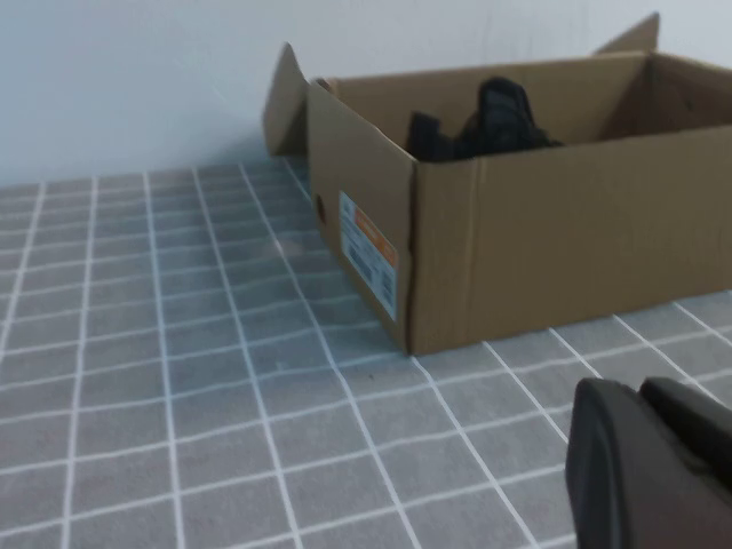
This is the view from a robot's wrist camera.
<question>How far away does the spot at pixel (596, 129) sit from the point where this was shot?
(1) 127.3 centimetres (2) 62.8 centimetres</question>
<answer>2</answer>
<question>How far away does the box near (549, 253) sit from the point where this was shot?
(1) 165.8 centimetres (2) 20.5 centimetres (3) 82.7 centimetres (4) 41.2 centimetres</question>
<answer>4</answer>
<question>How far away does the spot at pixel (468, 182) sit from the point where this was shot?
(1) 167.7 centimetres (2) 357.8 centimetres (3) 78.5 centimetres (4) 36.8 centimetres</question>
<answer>4</answer>
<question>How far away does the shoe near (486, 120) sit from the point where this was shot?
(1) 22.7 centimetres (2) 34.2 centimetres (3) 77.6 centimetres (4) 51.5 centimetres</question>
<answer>4</answer>
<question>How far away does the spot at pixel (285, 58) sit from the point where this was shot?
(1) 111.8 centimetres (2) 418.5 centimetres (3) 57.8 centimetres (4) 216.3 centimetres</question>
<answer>3</answer>
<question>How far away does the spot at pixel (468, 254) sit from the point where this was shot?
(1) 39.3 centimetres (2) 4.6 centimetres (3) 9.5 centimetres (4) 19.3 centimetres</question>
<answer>1</answer>
